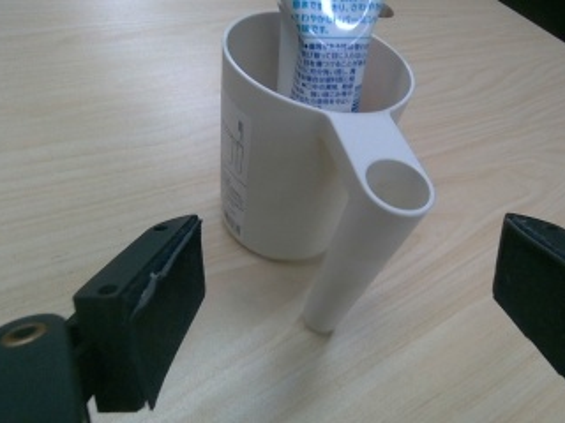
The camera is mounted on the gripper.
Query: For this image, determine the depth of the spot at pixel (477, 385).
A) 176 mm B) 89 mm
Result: A
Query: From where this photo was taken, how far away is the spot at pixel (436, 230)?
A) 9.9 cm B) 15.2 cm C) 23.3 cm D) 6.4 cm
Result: C
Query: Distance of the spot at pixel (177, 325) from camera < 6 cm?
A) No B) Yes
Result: A
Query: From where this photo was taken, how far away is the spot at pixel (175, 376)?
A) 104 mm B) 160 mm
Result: B
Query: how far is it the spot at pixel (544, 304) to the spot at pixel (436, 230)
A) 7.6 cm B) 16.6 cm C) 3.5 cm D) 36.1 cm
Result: B
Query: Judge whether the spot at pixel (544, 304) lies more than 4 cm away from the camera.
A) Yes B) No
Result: A
